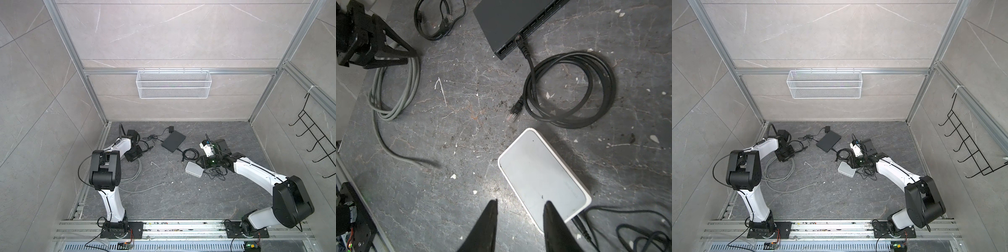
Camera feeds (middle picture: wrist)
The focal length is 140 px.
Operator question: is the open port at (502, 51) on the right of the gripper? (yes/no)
No.
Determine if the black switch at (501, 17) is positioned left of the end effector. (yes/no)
Yes.
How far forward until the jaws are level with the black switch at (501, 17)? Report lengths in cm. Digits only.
20.6
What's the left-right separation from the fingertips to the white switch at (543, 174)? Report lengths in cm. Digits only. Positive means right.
2.8
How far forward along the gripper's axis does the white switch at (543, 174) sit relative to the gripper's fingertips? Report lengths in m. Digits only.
0.063
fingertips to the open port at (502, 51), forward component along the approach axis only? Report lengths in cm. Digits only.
19.4
